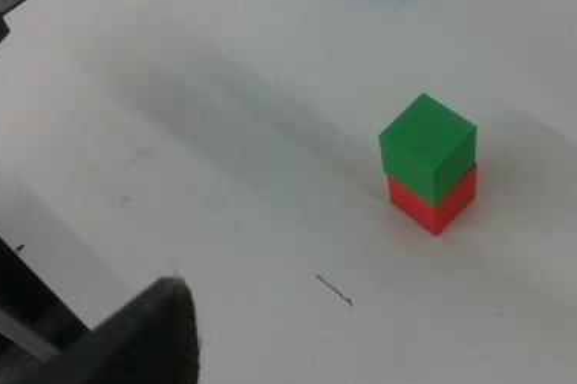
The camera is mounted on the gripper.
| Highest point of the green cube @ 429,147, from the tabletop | 4 in. |
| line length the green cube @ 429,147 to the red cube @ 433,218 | 3 in. |
